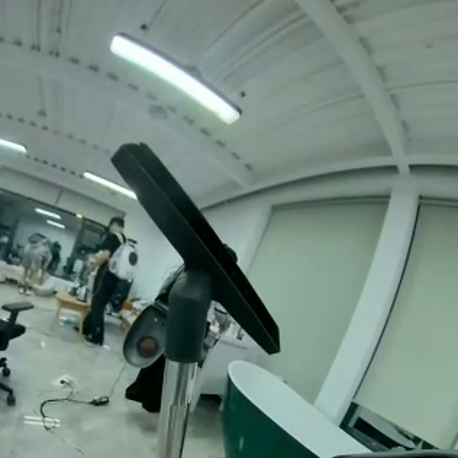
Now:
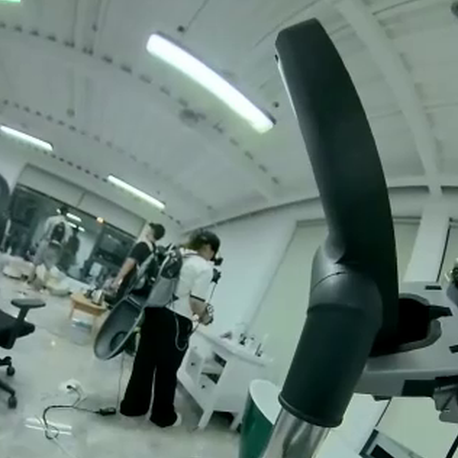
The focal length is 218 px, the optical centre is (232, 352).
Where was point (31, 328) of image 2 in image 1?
[21, 329]
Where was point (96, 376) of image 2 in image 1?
[86, 369]
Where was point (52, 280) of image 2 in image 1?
[37, 280]
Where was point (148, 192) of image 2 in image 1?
[124, 185]
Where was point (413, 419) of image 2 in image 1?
[392, 390]
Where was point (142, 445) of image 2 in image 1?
[135, 430]
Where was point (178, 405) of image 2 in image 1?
[167, 391]
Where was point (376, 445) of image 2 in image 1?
[357, 418]
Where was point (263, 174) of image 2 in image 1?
[236, 162]
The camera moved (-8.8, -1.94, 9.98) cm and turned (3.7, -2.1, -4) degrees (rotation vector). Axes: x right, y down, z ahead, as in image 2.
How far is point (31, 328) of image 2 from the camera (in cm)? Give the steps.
Same point in image 1: (21, 329)
Lens distortion: too large to triangulate
Depth ≈ 103.6 cm
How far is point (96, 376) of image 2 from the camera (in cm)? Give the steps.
Same point in image 1: (86, 369)
Lens distortion: too large to triangulate
Depth ≈ 179.9 cm
